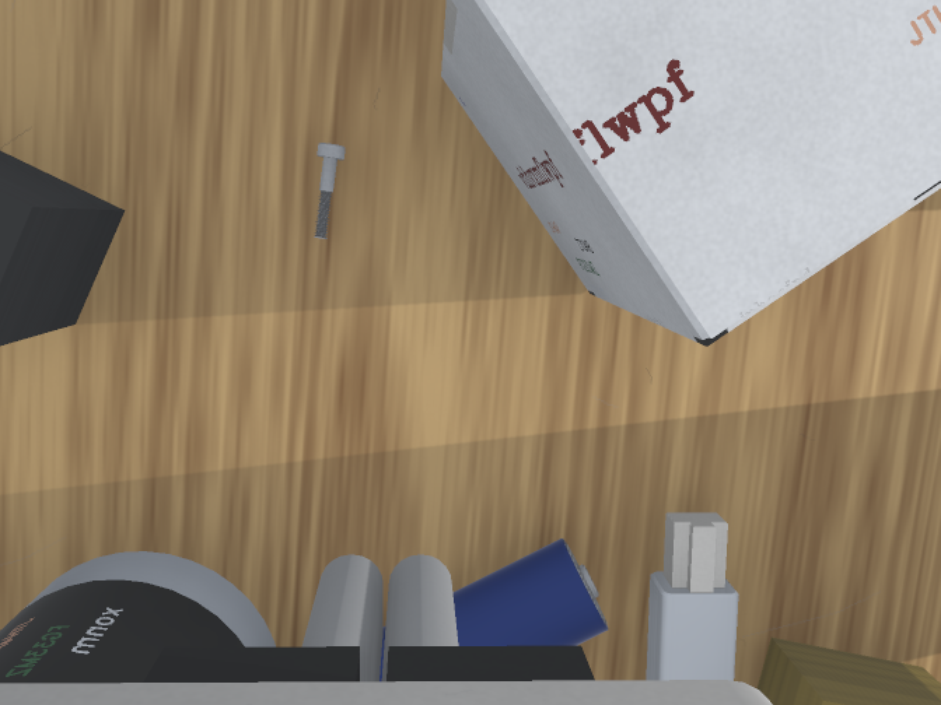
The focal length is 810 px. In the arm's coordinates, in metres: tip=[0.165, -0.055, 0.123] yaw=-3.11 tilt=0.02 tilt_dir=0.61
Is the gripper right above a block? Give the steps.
Block: pixel (10, 246)
Where the gripper would land: (402, 462)
Error right in the image ≈ -0.064 m
Error up in the image ≈ 0.049 m
Image right, in the arm's axes = (cos(yaw), sin(yaw)) = (cos(-3.11), sin(-3.11)) = (-1.000, -0.032)
Image up, in the arm's axes = (-sin(yaw), cos(yaw)) = (0.032, -1.000)
Move = error right · image right + error up · image up = -0.064 · (-1.000, -0.032) + 0.049 · (0.032, -1.000) = (0.066, -0.047) m
Goal = tip + move = (0.165, -0.055) + (0.066, -0.047) = (0.231, -0.102) m
Distance to move = √(0.066² + (-0.047)²) = 0.081 m
Lined up (within 0.02 m)? 0.081 ≥ 0.02, so no
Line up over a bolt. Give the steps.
Bolt: pixel (326, 183)
Where the gripper would land: (402, 462)
Error right in the image ≈ -0.016 m
Error up in the image ≈ 0.062 m
Image right, in the arm's axes = (cos(yaw), sin(yaw)) = (cos(-3.11), sin(-3.11)) = (-1.000, -0.032)
Image up, in the arm's axes = (-sin(yaw), cos(yaw)) = (0.032, -1.000)
Move = error right · image right + error up · image up = -0.016 · (-1.000, -0.032) + 0.062 · (0.032, -1.000) = (0.018, -0.061) m
Goal = tip + move = (0.165, -0.055) + (0.018, -0.061) = (0.183, -0.116) m
Distance to move = √(0.018² + (-0.061)²) = 0.064 m
Lined up before moving (within 0.02 m)? 0.064 ≥ 0.02, so no
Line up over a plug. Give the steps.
Plug: pixel (692, 603)
Where the gripper would land: (402, 462)
Error right in the image ≈ 0.062 m
Error up in the image ≈ -0.027 m
Image right, in the arm's axes = (cos(yaw), sin(yaw)) = (cos(-3.11), sin(-3.11)) = (-1.000, -0.032)
Image up, in the arm's axes = (-sin(yaw), cos(yaw)) = (0.032, -1.000)
Move = error right · image right + error up · image up = 0.062 · (-1.000, -0.032) + (-0.027) · (0.032, -1.000) = (-0.063, 0.025) m
Goal = tip + move = (0.165, -0.055) + (-0.063, 0.025) = (0.102, -0.030) m
Distance to move = √((-0.063)² + 0.025²) = 0.068 m
Lined up before moving (within 0.02 m)? 0.068 ≥ 0.02, so no
